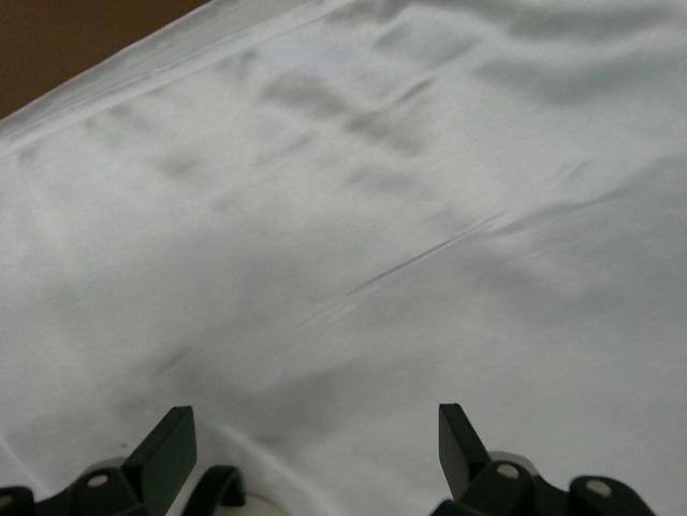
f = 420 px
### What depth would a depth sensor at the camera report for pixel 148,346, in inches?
9.9

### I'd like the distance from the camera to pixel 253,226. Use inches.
9.2

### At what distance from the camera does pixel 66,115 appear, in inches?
9.1

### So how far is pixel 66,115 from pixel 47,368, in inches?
6.1

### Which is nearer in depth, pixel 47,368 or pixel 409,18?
pixel 409,18

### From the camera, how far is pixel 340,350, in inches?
9.6

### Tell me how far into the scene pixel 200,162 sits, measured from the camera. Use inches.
9.1

